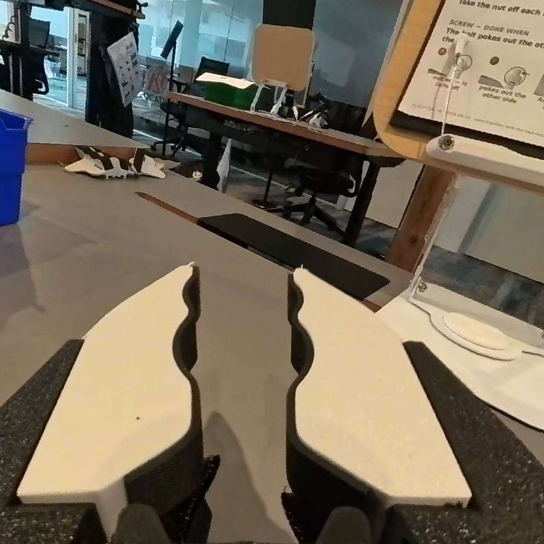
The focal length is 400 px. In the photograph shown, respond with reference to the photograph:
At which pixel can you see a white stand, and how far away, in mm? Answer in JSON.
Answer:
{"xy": [489, 368], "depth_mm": 360}

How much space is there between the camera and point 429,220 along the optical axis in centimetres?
241.2

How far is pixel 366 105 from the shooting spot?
390.1cm

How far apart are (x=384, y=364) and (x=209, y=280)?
31.3 centimetres

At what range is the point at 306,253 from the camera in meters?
0.538

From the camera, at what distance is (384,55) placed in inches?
149.77

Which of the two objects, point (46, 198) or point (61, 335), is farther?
point (46, 198)

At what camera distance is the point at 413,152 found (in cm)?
38.3

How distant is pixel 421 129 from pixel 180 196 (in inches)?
15.10

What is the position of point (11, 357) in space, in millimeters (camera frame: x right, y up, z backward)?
(-158, -52, -226)

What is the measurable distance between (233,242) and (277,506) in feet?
1.252

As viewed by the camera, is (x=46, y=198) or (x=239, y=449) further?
(x=46, y=198)

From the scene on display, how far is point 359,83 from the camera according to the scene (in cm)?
392.9

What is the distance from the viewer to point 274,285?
1.374 ft

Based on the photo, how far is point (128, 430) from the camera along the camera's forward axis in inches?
2.65

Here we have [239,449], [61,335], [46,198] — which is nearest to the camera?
[239,449]

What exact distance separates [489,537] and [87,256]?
382 millimetres

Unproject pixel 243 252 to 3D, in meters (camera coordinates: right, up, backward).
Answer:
(-0.037, 0.021, -0.482)
